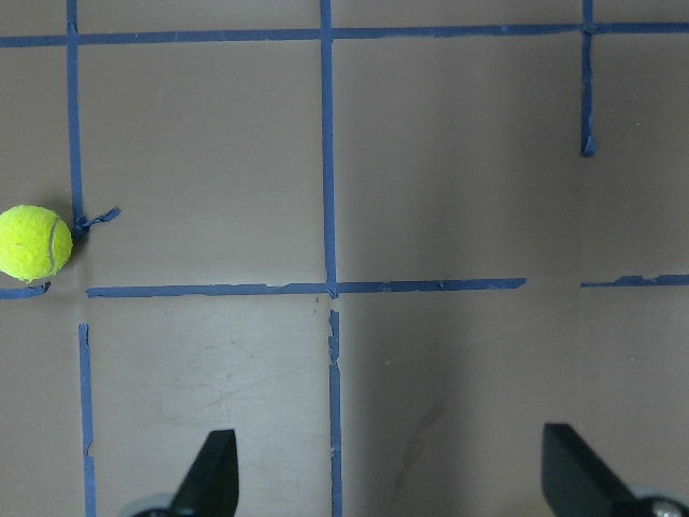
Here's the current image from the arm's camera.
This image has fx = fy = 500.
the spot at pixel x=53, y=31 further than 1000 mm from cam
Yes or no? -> no
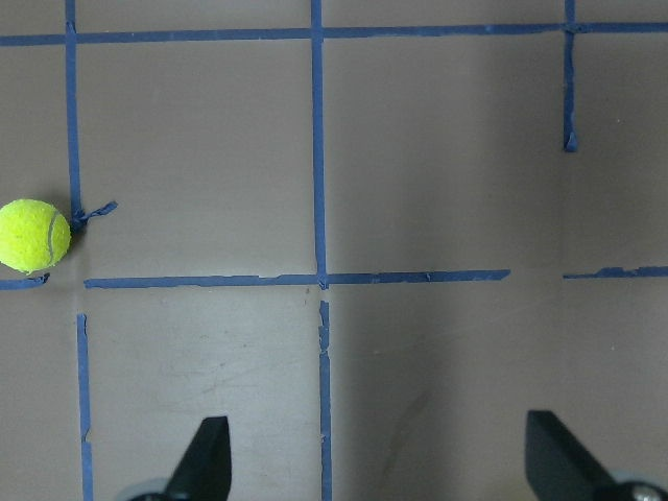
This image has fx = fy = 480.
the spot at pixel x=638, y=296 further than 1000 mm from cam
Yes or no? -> no
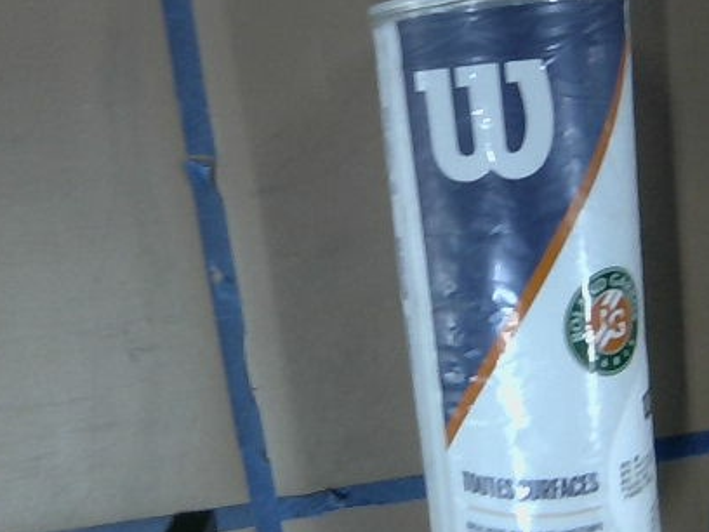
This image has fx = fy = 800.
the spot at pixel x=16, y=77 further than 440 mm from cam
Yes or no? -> no
